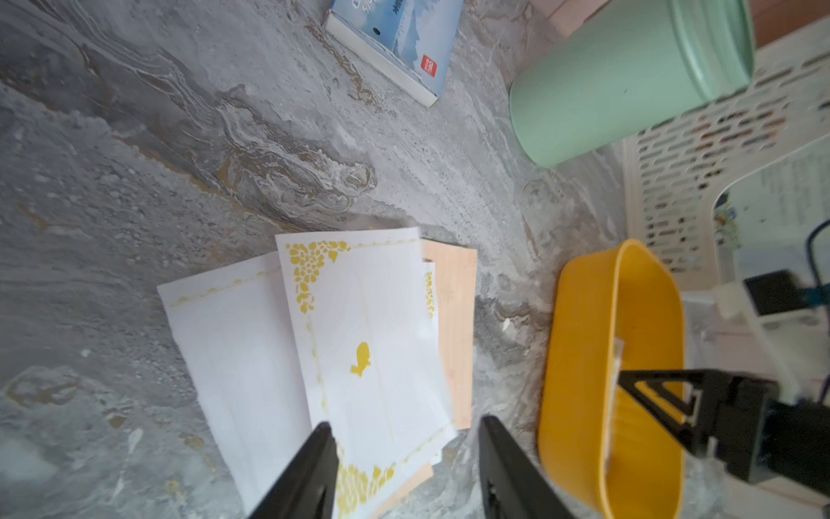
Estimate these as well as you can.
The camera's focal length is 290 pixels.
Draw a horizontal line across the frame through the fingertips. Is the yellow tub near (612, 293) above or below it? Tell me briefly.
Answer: In the frame, the yellow tub near (612, 293) is above the fingertips.
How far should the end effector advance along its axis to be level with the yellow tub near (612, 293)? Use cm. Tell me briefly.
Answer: Close to 15.3 cm.
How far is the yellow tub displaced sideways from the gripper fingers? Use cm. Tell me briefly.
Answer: It comes to 17.8 cm to the right.
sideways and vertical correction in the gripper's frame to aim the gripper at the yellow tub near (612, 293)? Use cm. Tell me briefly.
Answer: Shift 17.8 cm to the right and 4.6 cm down.
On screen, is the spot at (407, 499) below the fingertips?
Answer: Yes.
